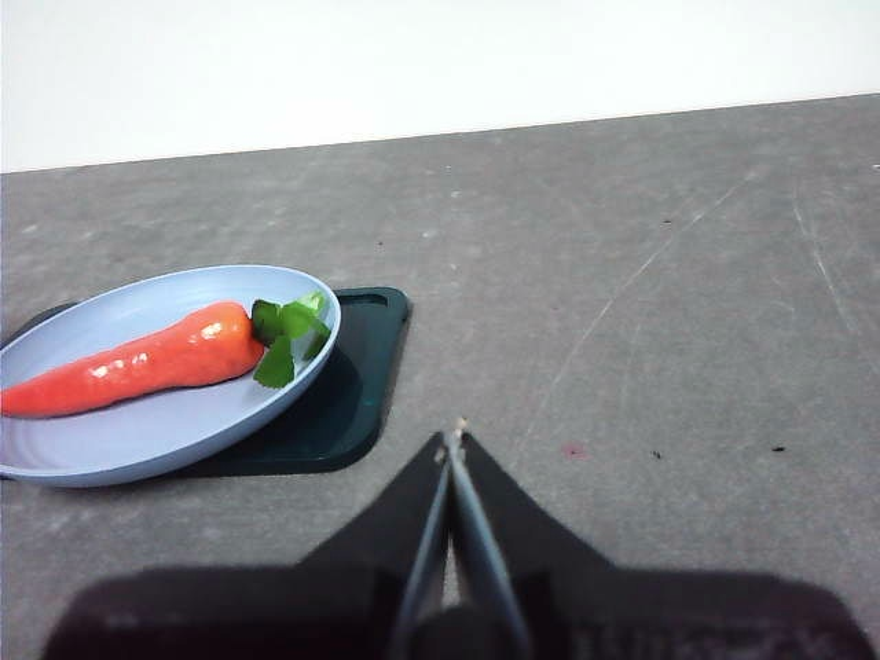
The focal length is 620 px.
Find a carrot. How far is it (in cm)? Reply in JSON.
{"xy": [209, 347], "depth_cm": 32.9}
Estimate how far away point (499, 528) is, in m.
0.09
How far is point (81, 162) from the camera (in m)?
0.79
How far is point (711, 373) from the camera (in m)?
0.32
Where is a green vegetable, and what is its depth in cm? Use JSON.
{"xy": [279, 323], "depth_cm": 33.4}
